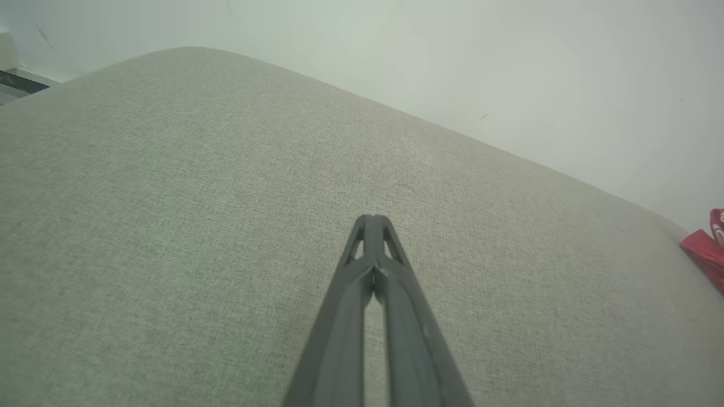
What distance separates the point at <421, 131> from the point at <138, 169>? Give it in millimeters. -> 322 mm
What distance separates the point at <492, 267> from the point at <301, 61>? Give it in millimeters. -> 564 mm
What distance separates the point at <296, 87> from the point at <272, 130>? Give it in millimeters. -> 139 mm
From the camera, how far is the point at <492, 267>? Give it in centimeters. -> 23.0 cm
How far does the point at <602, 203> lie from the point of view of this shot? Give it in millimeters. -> 422 mm
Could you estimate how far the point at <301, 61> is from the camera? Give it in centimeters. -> 57.9 cm
